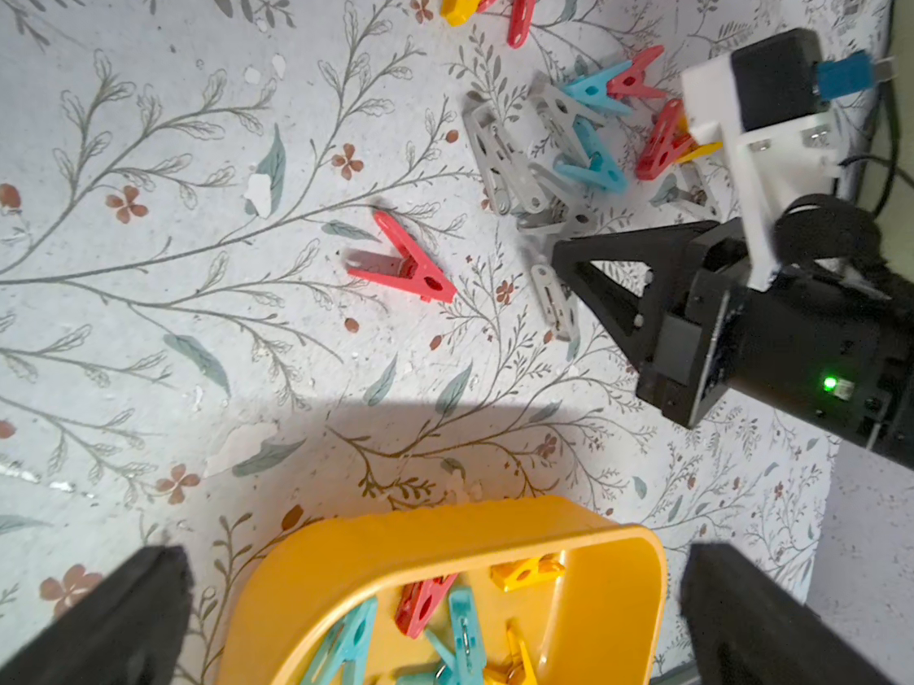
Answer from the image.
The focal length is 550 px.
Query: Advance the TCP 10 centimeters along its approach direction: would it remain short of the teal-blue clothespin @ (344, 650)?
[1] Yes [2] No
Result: 2
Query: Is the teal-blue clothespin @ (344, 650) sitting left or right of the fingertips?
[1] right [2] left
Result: 2
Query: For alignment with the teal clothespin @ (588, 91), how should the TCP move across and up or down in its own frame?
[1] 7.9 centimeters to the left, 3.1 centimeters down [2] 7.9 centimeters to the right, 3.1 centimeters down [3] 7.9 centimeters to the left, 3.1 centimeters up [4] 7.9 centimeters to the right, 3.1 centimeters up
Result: 4
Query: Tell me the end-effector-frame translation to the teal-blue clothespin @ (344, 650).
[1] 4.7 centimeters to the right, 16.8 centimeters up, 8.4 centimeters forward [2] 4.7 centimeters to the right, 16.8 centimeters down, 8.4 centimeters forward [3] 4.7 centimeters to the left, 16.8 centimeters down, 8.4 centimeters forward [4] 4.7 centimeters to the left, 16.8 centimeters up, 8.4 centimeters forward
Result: 3
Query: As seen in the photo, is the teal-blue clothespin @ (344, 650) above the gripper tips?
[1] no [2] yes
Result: 1
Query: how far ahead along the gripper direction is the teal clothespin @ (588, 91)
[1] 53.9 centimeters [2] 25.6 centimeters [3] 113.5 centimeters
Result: 2
